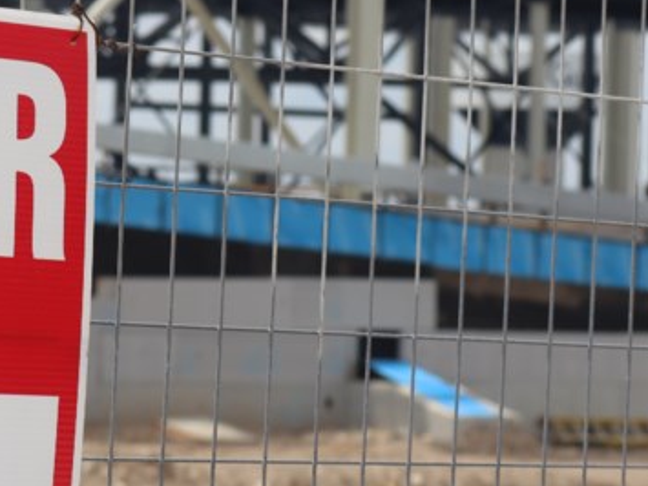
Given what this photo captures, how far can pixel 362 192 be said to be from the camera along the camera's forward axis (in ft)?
78.3

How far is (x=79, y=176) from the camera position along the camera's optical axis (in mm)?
3566

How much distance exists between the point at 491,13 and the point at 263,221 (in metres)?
16.3

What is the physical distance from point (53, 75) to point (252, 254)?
64.7 feet

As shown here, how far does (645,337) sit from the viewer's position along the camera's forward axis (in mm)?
20026

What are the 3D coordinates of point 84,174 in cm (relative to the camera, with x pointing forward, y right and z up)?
(357, -41, 12)

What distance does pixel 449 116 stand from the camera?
37803 mm

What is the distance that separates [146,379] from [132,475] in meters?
1.75

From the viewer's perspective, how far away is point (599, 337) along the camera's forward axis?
18052 mm

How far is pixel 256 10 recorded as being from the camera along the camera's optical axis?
33450 mm

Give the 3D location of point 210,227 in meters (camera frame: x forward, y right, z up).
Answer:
(23.53, -1.27, 0.17)

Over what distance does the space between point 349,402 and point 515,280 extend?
225cm

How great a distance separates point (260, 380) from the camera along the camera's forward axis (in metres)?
18.1

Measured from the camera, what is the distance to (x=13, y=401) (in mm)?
3533

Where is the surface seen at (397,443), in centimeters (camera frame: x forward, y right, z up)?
(1990, 68, -187)

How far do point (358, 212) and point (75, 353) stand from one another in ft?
64.6

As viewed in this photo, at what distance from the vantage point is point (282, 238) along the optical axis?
72.6 ft
